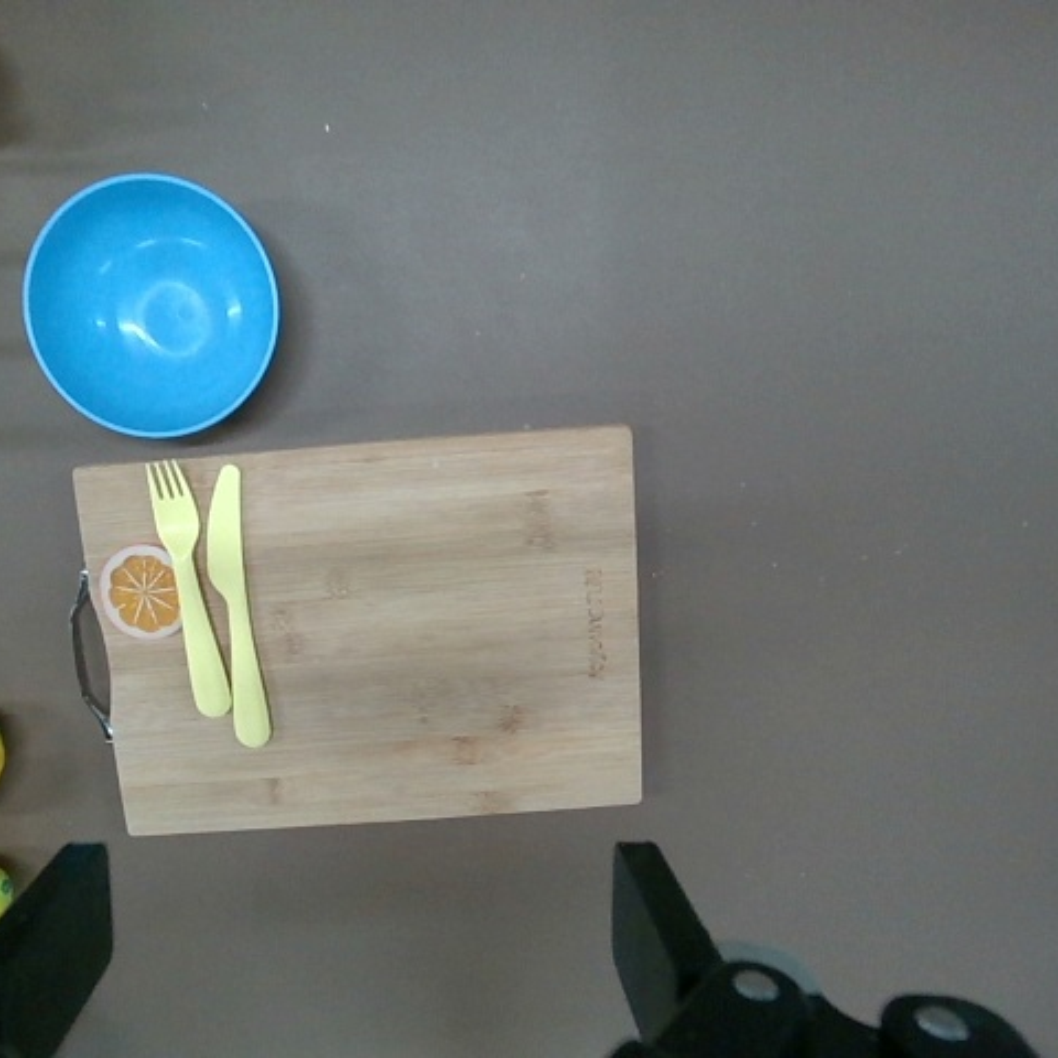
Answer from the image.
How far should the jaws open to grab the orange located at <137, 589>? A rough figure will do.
0.05 meters.
